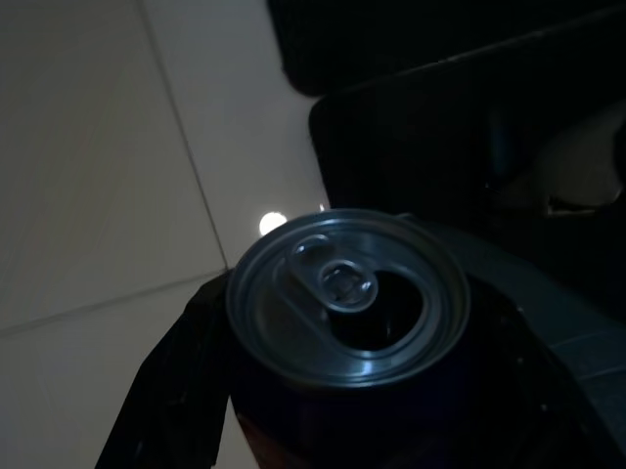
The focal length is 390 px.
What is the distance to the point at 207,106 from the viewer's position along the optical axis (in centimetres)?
31.3

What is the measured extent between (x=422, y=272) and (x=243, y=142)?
26.1cm

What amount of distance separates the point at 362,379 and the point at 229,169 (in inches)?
10.97

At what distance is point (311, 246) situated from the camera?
0.085m

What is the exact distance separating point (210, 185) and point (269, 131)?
67 millimetres

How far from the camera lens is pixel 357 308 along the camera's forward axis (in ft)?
0.250

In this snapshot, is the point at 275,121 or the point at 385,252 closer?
the point at 385,252

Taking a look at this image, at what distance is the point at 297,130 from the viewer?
1.000 feet

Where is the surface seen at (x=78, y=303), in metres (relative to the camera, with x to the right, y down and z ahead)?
(-0.207, 0.060, 0.342)

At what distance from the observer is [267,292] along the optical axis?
0.082m

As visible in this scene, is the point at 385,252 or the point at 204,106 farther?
the point at 204,106

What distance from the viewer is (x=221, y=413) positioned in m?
0.076

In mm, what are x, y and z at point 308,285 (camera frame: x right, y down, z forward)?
(-1, 10, 79)

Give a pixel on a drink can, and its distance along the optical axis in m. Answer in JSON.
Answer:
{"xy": [348, 293], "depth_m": 0.080}

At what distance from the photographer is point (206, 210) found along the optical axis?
1.041 feet

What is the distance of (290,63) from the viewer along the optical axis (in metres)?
0.296

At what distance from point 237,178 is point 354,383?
27.5cm

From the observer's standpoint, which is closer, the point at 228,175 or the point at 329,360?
the point at 329,360
